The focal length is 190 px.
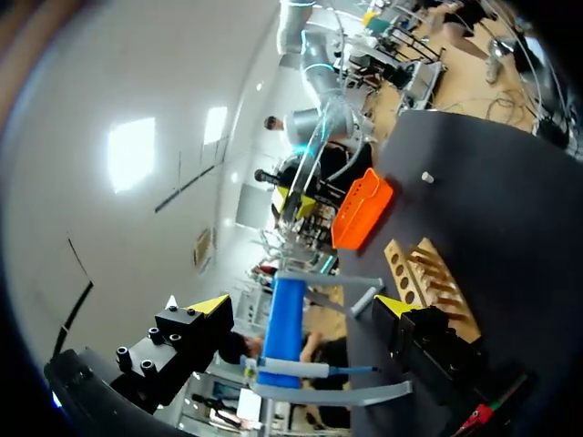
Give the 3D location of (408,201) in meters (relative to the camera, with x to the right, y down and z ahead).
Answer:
(0.291, -0.072, 0.464)

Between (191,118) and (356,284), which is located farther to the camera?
(191,118)

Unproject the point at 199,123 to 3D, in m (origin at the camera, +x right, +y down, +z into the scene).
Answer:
(-1.470, -1.512, 2.208)

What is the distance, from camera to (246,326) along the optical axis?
420.3 centimetres

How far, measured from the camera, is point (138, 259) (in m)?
1.775

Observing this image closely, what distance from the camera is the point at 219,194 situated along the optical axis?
13.464 feet

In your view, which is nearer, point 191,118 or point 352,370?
point 352,370

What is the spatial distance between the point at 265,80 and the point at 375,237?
187.73 inches

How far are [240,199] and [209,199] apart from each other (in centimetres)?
206.7

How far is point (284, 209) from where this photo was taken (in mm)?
277

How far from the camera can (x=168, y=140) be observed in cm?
171.6

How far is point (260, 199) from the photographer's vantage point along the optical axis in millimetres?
5733

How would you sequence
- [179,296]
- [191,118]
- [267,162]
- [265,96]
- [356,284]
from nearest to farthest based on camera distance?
[356,284], [191,118], [179,296], [265,96], [267,162]

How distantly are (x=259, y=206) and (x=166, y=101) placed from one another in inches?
178.01

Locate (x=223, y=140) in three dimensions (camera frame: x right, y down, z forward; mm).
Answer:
(-1527, -1727, 3324)

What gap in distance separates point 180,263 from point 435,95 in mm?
4623

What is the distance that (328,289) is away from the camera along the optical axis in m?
2.946

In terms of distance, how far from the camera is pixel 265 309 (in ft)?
14.965

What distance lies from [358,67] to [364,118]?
163.3cm

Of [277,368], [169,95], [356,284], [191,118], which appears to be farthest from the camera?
[191,118]

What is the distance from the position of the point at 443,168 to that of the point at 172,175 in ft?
9.063

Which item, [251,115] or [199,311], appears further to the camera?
[251,115]

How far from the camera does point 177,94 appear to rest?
1.436 meters
